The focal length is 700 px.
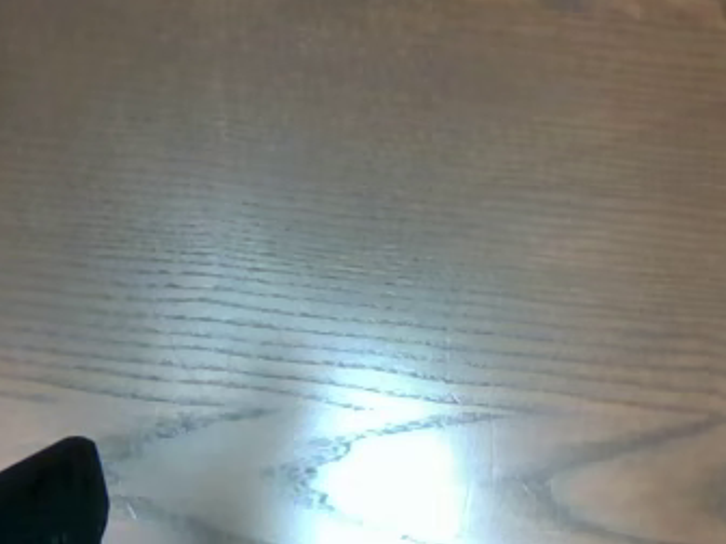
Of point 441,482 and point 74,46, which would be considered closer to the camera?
point 74,46

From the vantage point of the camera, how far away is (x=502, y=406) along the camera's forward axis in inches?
12.76

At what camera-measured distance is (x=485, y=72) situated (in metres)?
0.280

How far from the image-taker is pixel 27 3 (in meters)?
0.269

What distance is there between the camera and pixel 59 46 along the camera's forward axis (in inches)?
10.77

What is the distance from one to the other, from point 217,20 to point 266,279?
0.347 ft

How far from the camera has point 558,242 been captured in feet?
0.992

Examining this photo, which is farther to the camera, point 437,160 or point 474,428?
point 474,428

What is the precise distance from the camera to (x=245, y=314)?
1.008ft

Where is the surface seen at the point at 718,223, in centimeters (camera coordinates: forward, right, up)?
(30.2, 16.1, 2.2)

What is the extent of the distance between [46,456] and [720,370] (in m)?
0.314

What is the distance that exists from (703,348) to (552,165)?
118 mm

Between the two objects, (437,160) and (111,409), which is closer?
(437,160)

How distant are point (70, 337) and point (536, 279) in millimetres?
200

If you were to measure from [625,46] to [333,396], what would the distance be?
19.7 centimetres

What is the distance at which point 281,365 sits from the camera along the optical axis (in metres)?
0.315

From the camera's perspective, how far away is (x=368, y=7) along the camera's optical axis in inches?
10.71

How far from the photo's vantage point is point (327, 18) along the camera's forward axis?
273mm

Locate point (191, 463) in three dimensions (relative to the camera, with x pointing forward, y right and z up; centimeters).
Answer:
(32.7, -7.5, -8.4)

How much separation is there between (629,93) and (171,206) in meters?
0.196

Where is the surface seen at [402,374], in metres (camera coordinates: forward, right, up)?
(0.318, 0.019, -0.046)
